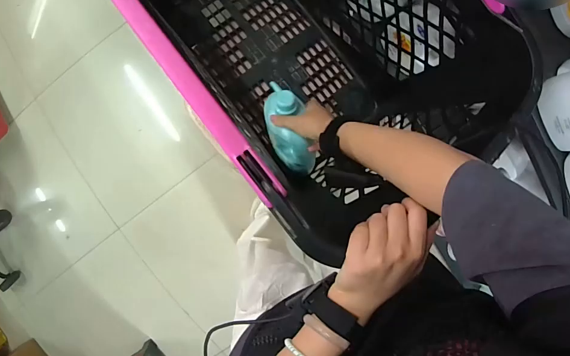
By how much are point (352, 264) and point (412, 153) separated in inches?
4.73

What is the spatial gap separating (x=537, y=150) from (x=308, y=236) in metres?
0.426

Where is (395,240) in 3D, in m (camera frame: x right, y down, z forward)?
(0.100, 0.058, 0.323)

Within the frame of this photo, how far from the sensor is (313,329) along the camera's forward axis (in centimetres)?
35.1

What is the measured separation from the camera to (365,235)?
0.330 m

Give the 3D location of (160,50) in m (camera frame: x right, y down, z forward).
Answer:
(-0.112, -0.114, 0.307)

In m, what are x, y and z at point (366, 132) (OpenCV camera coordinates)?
(0.091, -0.050, 0.403)

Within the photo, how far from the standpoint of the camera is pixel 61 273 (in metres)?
1.212

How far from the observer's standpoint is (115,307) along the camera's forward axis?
1.254 m

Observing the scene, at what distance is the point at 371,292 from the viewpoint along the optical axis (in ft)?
1.081

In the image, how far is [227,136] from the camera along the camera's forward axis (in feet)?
1.051

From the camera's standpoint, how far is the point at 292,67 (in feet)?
2.531

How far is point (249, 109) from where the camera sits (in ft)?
2.514

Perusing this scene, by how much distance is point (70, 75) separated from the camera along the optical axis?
3.734 ft

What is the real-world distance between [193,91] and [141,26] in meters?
0.081

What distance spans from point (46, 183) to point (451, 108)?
1329 millimetres

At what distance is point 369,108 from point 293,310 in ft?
1.722

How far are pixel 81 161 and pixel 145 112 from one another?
30.6 cm
